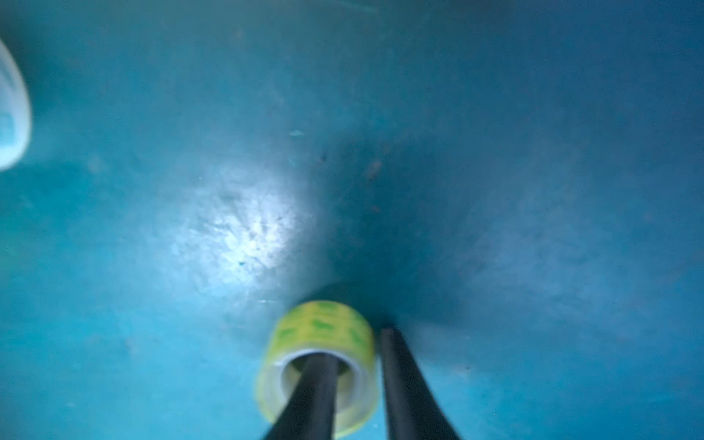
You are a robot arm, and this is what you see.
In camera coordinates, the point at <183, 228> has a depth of 3.2 in.
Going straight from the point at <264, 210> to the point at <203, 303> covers 1.7 in.
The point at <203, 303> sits 3.6 in from the camera.
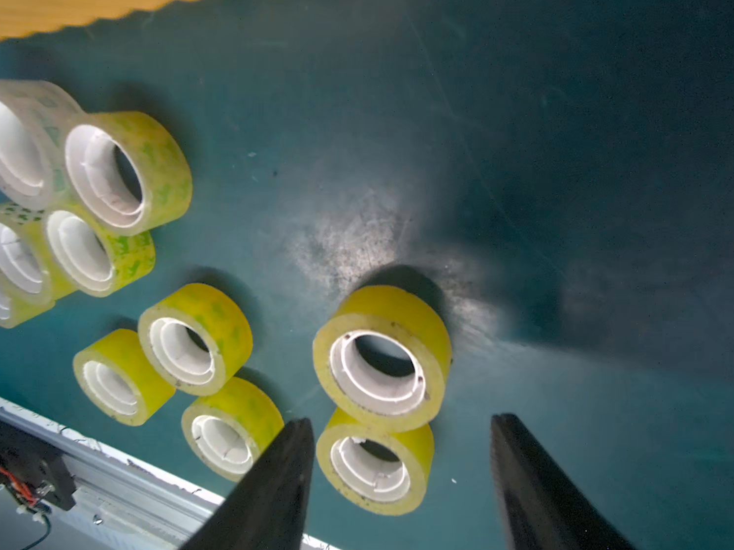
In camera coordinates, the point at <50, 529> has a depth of 15.1 in.
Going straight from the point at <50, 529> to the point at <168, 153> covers 18.3 in.
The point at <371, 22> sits 3.6 in from the camera.
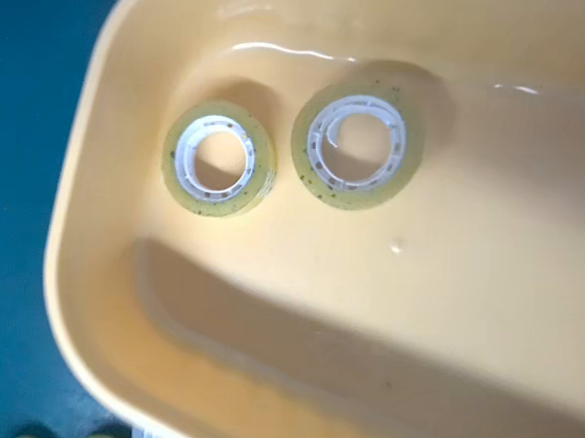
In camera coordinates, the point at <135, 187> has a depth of 7.7 in.
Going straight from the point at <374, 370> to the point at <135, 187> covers 4.6 in.
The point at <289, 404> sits 8.0 in from the camera.
